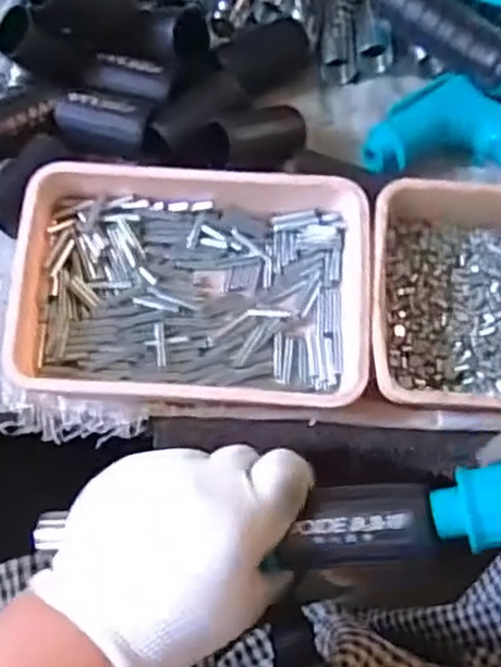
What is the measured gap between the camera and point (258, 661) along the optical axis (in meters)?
0.496

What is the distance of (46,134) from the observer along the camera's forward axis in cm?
46.2

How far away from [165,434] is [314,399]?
0.093m

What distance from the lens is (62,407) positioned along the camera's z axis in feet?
1.404

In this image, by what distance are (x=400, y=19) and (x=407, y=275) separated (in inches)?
6.51

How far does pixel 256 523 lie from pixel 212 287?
20.4 cm

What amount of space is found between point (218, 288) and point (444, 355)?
0.142 m

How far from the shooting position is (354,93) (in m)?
0.517

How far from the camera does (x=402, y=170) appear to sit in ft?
1.565

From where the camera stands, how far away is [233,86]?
18.12 inches

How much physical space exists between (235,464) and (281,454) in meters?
0.021

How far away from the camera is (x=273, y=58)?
50.4 centimetres

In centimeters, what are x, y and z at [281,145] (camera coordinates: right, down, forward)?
(1.9, -11.4, 45.7)

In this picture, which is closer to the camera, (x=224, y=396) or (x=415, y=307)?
(x=224, y=396)

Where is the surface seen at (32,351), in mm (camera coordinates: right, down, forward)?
(-127, 12, 420)

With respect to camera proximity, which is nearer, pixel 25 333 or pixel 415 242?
pixel 25 333

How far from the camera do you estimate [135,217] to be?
448 mm

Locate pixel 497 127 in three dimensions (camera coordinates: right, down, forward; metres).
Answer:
(0.157, -0.130, 0.481)

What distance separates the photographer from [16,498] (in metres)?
0.509

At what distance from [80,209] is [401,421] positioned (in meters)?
0.230
